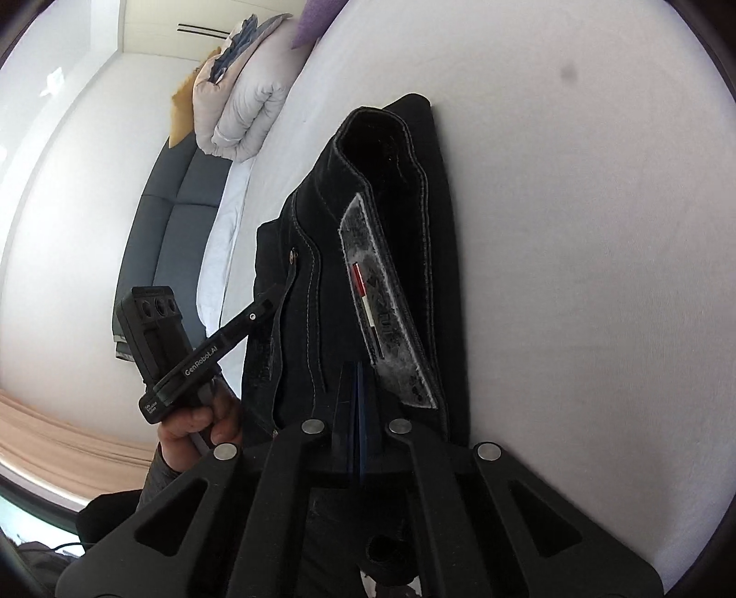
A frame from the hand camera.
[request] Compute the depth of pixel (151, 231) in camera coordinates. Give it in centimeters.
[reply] 133.9 centimeters.
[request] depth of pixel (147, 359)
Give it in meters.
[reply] 0.188 meters.
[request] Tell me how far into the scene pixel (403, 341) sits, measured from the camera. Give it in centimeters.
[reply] 10.3 centimeters.
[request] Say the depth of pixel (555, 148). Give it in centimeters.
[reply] 7.3 centimeters.
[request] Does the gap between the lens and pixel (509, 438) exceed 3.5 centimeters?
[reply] Yes.
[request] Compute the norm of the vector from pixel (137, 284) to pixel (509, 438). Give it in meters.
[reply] 1.776 meters.
